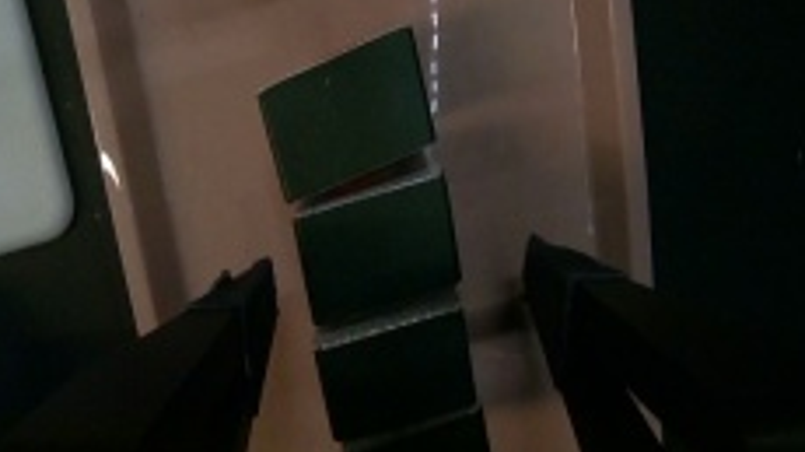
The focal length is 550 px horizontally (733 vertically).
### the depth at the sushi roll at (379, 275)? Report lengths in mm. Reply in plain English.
In this image, the depth of the sushi roll at (379, 275) is roughly 136 millimetres.

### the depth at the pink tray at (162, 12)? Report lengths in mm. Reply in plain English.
In this image, the depth of the pink tray at (162, 12) is roughly 159 millimetres.

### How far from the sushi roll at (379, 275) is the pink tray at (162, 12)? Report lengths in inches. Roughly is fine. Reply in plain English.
In the real scene, the pink tray at (162, 12) and the sushi roll at (379, 275) are separated by 3 inches, point to point.

